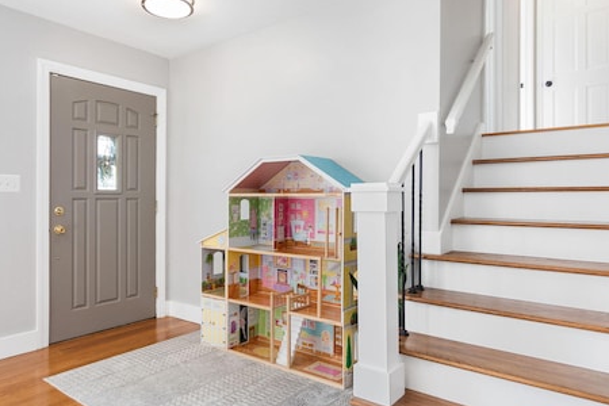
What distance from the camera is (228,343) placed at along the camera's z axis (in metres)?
3.00

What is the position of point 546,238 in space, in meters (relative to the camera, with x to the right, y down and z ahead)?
(1.19, 0.18, 2.11)

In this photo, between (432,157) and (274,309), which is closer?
(432,157)

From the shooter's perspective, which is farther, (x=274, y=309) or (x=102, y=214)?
(x=102, y=214)

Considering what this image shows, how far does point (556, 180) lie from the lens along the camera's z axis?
241 cm

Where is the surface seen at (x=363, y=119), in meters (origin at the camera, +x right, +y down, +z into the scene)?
(0.39, -0.55, 2.80)

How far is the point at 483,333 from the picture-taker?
6.04 ft

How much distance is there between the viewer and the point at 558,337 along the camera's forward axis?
1.68m

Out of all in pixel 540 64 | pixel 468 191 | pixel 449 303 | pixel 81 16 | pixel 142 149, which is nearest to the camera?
pixel 449 303

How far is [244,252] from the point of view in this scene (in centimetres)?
305

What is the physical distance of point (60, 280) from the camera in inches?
126

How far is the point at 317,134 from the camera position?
3.01m

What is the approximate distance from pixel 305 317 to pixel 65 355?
173cm

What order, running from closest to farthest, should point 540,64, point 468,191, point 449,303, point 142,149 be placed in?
point 449,303, point 468,191, point 142,149, point 540,64

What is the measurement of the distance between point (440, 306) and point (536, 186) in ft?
3.50

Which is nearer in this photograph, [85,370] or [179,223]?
[85,370]

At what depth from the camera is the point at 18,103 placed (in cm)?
294

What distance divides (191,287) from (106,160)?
1303 mm

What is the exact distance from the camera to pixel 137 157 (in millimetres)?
3669

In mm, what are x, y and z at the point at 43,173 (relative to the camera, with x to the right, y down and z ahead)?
(-1902, -214, 3064)

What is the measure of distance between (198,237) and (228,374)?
54.7 inches

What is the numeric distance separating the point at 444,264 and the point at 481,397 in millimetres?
653

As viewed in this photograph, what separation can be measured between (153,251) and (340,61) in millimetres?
2324
